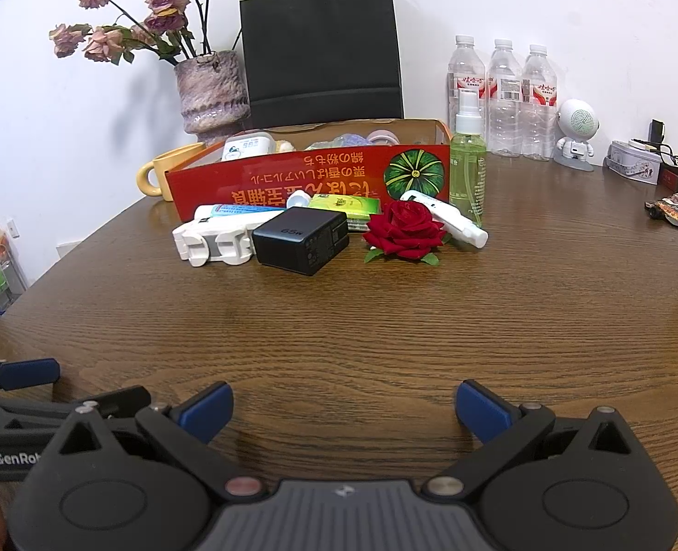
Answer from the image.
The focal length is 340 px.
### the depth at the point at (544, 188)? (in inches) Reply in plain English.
The point at (544, 188) lies at roughly 15.4 inches from the camera.

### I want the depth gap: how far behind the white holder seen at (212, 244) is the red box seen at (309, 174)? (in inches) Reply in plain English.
Relative to the camera, the red box seen at (309, 174) is deeper than the white holder seen at (212, 244) by 1.9 inches.

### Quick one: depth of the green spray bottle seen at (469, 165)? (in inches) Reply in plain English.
The depth at the green spray bottle seen at (469, 165) is 10.3 inches.

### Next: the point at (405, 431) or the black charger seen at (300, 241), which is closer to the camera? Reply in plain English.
From the camera's viewpoint, the closer of the point at (405, 431) and the black charger seen at (300, 241) is the point at (405, 431).

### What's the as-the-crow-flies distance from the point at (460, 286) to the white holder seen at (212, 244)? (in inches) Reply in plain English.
Measured point to point, the point at (460, 286) and the white holder seen at (212, 244) are 8.0 inches apart.

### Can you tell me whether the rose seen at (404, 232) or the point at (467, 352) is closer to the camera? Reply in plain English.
Of the point at (467, 352) and the rose seen at (404, 232), the one nearer the lens is the point at (467, 352).

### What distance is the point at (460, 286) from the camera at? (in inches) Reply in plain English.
The point at (460, 286) appears at a camera distance of 8.8 inches.

